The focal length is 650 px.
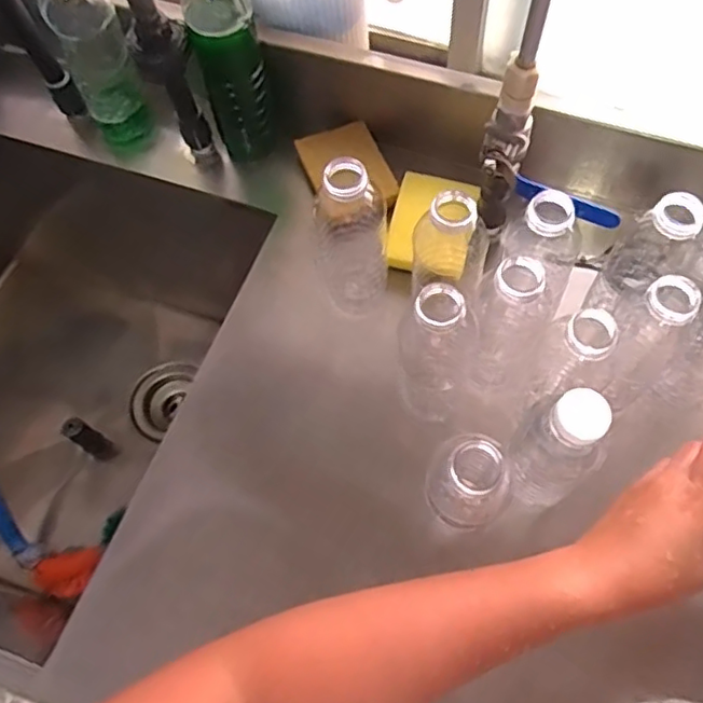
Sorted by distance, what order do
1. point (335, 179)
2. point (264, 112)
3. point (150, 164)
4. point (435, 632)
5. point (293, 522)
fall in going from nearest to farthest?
point (435, 632)
point (335, 179)
point (293, 522)
point (264, 112)
point (150, 164)

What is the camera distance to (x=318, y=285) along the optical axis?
2.037 feet

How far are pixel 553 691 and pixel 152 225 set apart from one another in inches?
38.46

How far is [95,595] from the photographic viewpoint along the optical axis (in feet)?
1.75

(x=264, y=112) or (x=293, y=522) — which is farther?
(x=264, y=112)

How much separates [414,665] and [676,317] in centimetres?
26.3

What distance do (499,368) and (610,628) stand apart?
0.720 feet

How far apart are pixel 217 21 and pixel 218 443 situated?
35.9cm

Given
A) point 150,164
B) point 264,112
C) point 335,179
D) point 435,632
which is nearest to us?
point 435,632

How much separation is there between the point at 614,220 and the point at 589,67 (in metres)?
0.17

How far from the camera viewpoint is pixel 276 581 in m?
0.53

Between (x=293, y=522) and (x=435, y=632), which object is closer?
(x=435, y=632)

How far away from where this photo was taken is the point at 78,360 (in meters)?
1.00

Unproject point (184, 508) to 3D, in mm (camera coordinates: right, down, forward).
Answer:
(-134, 126, 554)

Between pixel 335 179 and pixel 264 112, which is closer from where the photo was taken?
pixel 335 179

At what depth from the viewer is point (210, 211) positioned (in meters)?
1.16

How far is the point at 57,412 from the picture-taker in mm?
1004

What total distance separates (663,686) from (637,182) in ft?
1.41

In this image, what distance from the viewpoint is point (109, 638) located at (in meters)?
0.52

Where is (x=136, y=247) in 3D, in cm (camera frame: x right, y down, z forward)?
(-38.3, -19.2, 119.3)

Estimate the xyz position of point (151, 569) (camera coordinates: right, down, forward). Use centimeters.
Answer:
(-15.6, 17.0, 53.8)

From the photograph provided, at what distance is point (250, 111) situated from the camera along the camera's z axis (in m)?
0.64

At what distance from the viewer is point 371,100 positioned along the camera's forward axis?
698 millimetres
